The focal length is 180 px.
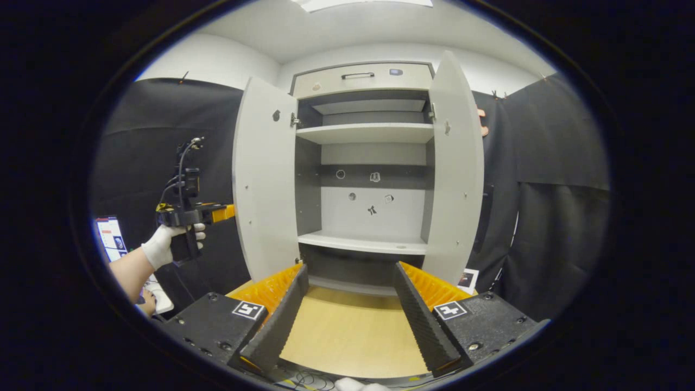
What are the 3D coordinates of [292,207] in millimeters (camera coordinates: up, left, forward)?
(-33, 201, 599)

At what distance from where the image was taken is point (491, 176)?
819 mm

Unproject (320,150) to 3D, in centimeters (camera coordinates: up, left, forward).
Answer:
(28.7, 14.5, 86.0)

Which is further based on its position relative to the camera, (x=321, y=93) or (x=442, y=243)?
(x=321, y=93)

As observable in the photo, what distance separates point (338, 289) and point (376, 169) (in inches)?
25.79

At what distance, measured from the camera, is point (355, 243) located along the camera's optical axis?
63.5 centimetres

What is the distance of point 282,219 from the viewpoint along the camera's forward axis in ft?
1.770

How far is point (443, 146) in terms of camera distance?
382 mm

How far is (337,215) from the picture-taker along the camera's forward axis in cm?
92.3

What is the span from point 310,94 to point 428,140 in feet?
1.662

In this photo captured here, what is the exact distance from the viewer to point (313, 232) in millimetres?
814

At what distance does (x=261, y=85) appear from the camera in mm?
333

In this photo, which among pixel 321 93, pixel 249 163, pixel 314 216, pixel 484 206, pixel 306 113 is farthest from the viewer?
pixel 314 216

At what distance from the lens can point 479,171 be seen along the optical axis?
8.31 inches

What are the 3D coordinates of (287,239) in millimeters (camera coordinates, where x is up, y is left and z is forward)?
(-157, 215, 570)

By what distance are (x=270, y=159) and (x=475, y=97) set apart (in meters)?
1.365

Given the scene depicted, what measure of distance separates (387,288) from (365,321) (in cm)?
19.4

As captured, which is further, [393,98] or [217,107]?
[217,107]

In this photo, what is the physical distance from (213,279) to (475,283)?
6.702 feet

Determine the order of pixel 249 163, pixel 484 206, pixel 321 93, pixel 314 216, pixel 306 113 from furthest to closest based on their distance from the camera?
1. pixel 314 216
2. pixel 306 113
3. pixel 321 93
4. pixel 249 163
5. pixel 484 206

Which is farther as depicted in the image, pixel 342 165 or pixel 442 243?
pixel 342 165

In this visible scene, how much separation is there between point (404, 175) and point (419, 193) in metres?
0.121

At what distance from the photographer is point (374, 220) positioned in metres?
0.880
